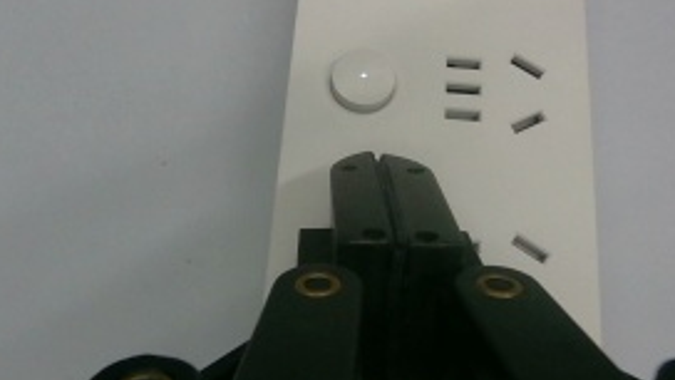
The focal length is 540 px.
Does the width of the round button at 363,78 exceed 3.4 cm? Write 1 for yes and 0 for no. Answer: 0
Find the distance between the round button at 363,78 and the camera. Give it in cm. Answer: Looks like 12.2 cm.
